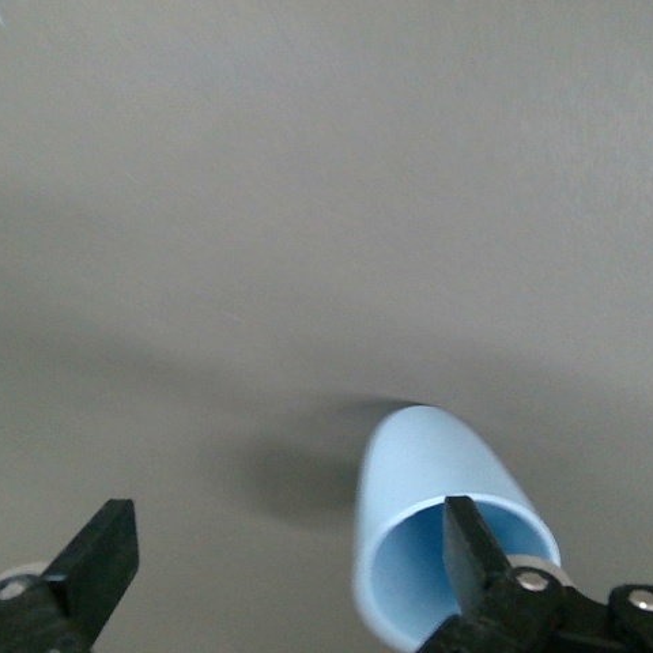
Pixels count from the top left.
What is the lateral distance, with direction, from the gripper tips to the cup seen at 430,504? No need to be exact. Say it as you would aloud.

five centimetres right

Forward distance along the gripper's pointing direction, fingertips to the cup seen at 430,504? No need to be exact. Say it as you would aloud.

three centimetres

